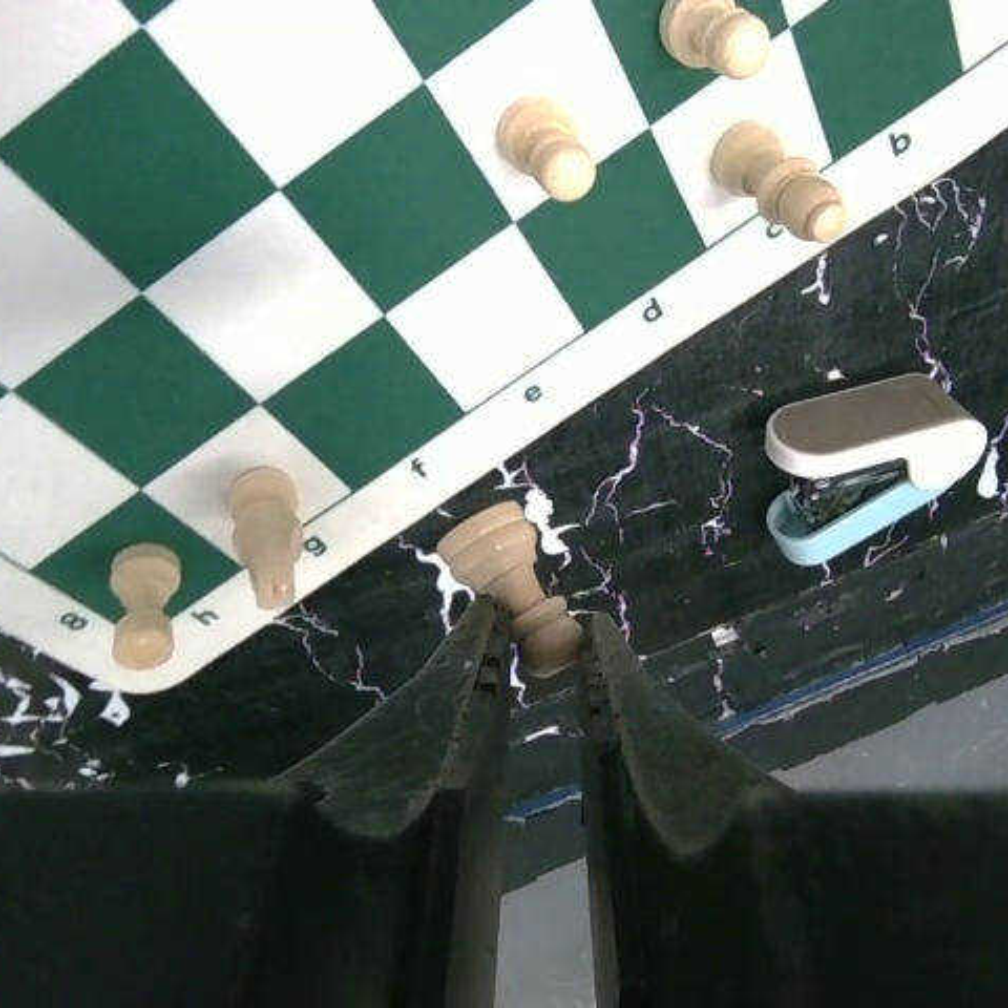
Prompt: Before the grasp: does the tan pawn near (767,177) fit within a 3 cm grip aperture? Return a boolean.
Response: True

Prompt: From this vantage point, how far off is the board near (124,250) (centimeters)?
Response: The depth is 18.4 cm.

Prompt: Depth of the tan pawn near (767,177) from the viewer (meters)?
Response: About 0.195 m from the camera.

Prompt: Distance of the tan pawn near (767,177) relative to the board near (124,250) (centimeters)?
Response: Around 13.5 cm.

